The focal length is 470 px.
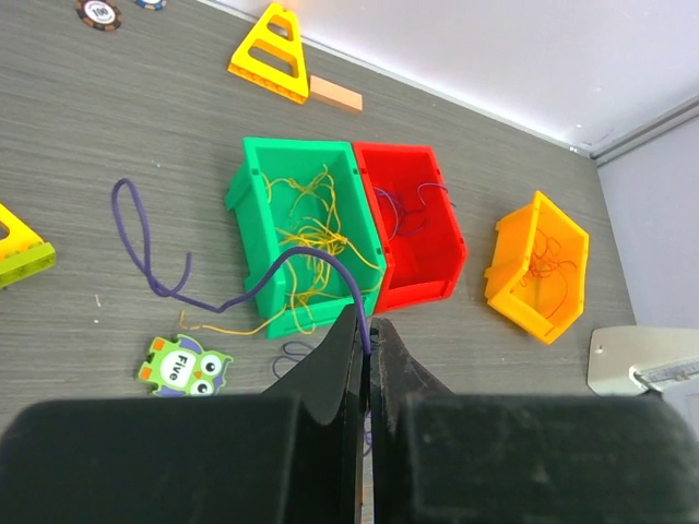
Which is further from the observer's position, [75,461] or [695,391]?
[695,391]

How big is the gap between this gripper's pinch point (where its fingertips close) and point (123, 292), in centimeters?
33.7

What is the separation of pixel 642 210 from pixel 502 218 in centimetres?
39.2

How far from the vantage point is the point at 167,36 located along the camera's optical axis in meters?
0.524

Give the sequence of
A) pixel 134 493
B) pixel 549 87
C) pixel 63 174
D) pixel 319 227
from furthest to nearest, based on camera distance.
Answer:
pixel 549 87 → pixel 319 227 → pixel 63 174 → pixel 134 493

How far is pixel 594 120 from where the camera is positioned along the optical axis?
862 mm

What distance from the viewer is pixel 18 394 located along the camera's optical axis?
0.361 meters

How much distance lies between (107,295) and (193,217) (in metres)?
0.108

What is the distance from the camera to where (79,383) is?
1.253 ft

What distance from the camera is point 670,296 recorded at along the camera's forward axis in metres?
0.832

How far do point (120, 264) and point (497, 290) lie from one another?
0.437 meters

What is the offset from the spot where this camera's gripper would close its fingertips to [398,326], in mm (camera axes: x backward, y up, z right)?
(-407, -58, 52)

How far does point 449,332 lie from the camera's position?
1.952 ft

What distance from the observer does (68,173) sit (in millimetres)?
428

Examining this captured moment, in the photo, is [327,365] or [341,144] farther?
[341,144]

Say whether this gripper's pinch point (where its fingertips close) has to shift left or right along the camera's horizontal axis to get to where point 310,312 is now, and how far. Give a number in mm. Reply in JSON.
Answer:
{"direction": "left", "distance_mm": 42}

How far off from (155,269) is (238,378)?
0.125 metres

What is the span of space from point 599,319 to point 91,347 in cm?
74.0

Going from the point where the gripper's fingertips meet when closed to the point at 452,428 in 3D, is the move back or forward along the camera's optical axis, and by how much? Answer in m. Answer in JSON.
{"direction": "back", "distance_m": 0.117}

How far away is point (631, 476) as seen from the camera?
0.098 feet

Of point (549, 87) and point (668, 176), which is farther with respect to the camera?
point (668, 176)

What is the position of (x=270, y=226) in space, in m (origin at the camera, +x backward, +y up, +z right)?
(-0.421, 0.031, -0.069)

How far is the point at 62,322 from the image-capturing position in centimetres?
39.0

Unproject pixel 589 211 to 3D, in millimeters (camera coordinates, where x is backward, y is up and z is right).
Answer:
(-870, 97, 457)

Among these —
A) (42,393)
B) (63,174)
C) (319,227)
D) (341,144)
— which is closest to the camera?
(42,393)

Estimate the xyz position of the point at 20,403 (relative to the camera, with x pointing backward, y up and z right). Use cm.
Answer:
(-36.0, -10.4, -24.2)

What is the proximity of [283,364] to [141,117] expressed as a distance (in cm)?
28.2
